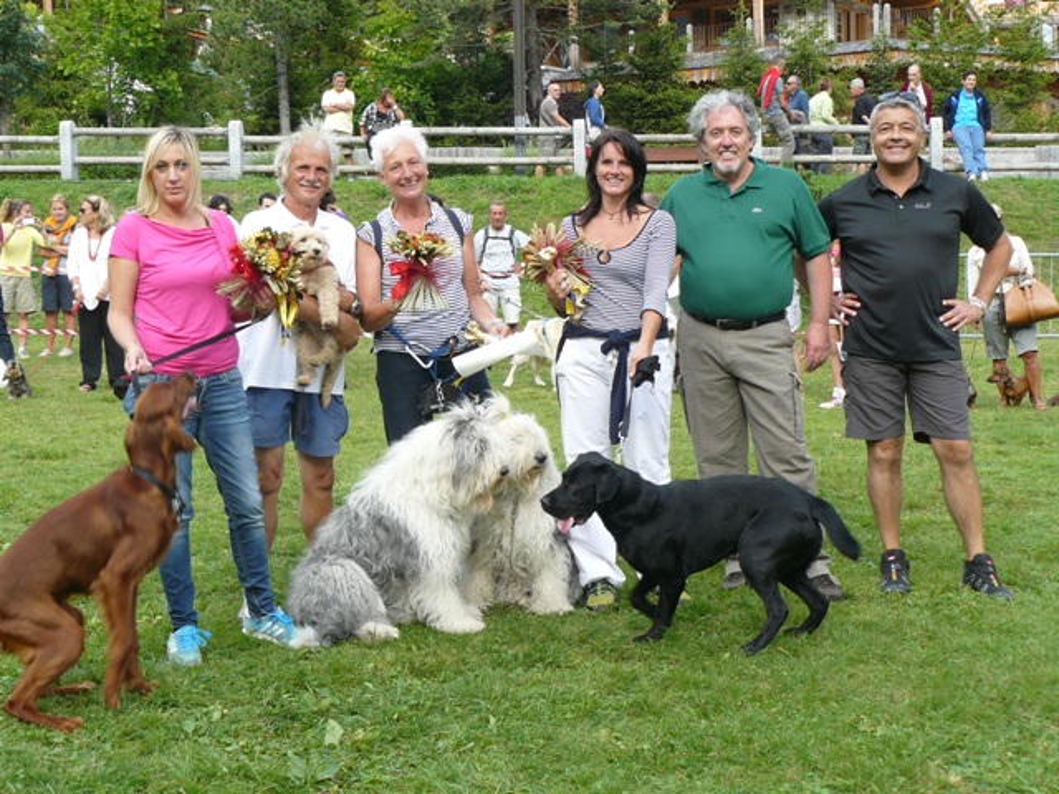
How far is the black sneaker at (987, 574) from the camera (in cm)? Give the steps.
Edge pixels: (965, 561), (1011, 598)
Actual size across the line of sight ≈ 21.4 cm
Apparent size = √((1011 - 965)² + (598 - 561)²) = 59 px
Focal length ≈ 1800 px
Depth = focal length × actual size / apparent size = 1800 × 21.4 / 59 = 652.9 cm
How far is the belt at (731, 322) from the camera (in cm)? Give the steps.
Edge pixels: (693, 319), (786, 316)
Actual size across the line of sight ≈ 33.6 cm
Apparent size = √((786 - 693)² + (319 - 316)²) = 93 px
Depth = focal length × actual size / apparent size = 1800 × 33.6 / 93 = 650.3 cm
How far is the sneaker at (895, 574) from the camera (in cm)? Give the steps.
Edge pixels: (895, 549), (895, 593)
Actual size across the line of sight ≈ 16.4 cm
Apparent size = 593 - 549 = 44 px
Depth = focal length × actual size / apparent size = 1800 × 16.4 / 44 = 670.9 cm
